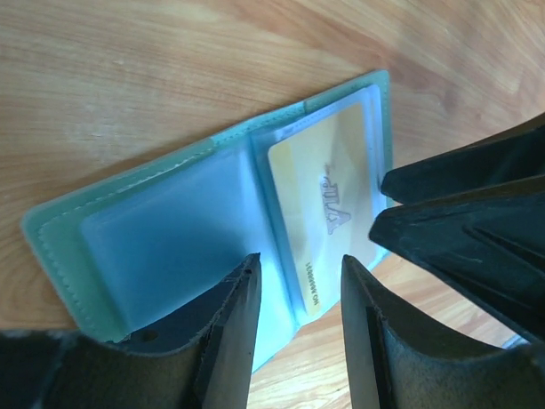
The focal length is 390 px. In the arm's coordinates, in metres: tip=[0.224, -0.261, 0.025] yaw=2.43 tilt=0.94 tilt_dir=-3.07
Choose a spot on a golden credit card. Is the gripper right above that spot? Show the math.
Golden credit card: pixel (324, 213)
Going straight down, the gripper lands at: (285, 256)
Offset right in the picture ≈ 0.022 m
Offset up in the picture ≈ 0.014 m
Picture right, in the arm's axes = (cos(yaw), sin(yaw)) = (cos(2.43), sin(2.43)) = (-0.757, 0.653)
Picture up, in the arm's axes = (-sin(yaw), cos(yaw)) = (-0.653, -0.757)
Move = offset right · picture right + offset up · picture up = 0.022 · (-0.757, 0.653) + 0.014 · (-0.653, -0.757) = (-0.026, 0.004) m
Goal = tip + move = (0.224, -0.261) + (-0.026, 0.004) = (0.198, -0.257) m
Length of the move = √((-0.026)² + 0.004²) = 0.026 m
Lined up (within 0.02 m)? 0.026 ≥ 0.02, so no
